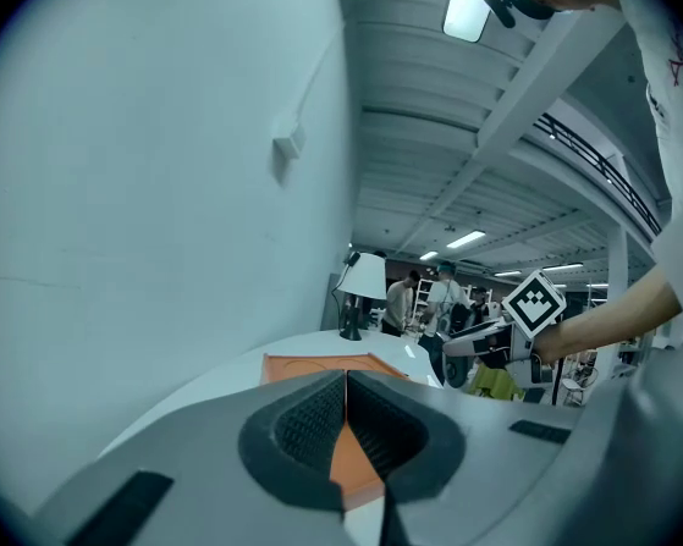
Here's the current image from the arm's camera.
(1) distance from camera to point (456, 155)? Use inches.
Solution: Around 67.6 inches
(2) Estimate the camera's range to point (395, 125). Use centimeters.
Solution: Around 142.1 centimeters
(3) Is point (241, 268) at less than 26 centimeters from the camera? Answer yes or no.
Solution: No
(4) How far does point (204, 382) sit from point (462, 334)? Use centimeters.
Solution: Around 49.0 centimeters
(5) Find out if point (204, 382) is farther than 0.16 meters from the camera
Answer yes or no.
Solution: Yes
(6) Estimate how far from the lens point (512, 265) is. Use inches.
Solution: Around 139.3 inches
